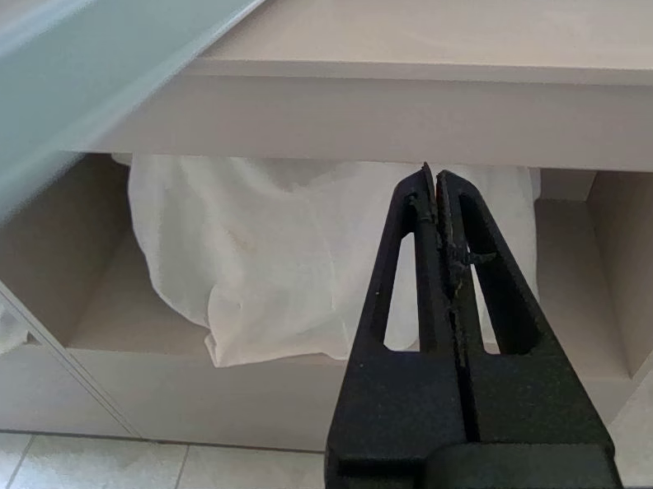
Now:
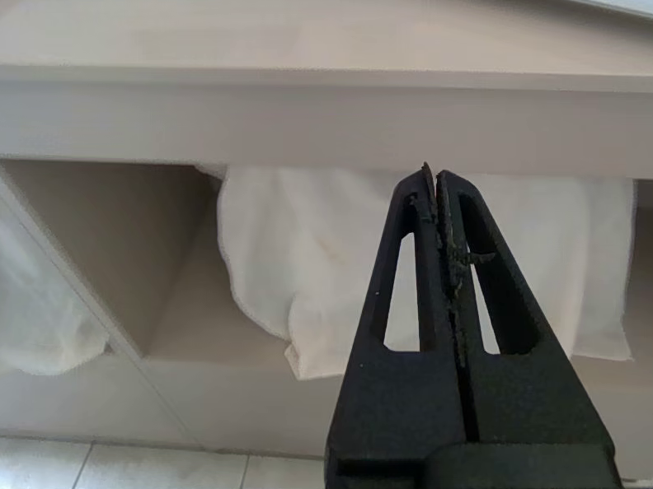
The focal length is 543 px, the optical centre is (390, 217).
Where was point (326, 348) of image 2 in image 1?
[243, 336]
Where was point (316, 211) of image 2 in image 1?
[222, 200]
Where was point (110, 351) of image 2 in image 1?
[32, 340]
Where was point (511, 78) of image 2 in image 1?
[349, 66]
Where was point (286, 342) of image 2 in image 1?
[206, 331]
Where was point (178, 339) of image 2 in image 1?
[102, 328]
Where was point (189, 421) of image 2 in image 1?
[123, 411]
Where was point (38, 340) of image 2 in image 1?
out of view
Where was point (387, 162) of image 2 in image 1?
[254, 148]
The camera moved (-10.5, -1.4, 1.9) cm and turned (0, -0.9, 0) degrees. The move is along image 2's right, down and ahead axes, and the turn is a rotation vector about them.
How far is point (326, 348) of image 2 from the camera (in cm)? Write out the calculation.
Match in image 1: (243, 336)
Lens distortion: small
Corrected for the turn = (243, 336) rotated by (0, 0.9, 0) degrees = (252, 336)
Shift in x = 252 - 326 = -74 px
Pixels from centre = 252 - 390 = -138 px
Depth = (focal length × move right - pixels from centre × move ahead) / shift = (543 × (-10.5) - (-138) × 1.9) / (-74) = (-5701.5 - (-262.2)) / (-74) = -5439.3 / (-74) = 73.5 cm
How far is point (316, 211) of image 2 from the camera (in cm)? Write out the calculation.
Match in image 1: (222, 200)
Lens distortion: small
Corrected for the turn = (222, 200) rotated by (0, 0.9, 0) degrees = (231, 200)
Shift in x = 231 - 316 = -85 px
Pixels from centre = 231 - 390 = -159 px
Depth = (focal length × move right - pixels from centre × move ahead) / shift = (543 × (-10.5) - (-159) × 1.9) / (-85) = (-5701.5 - (-302.1)) / (-85) = -5399.4 / (-85) = 63.5 cm
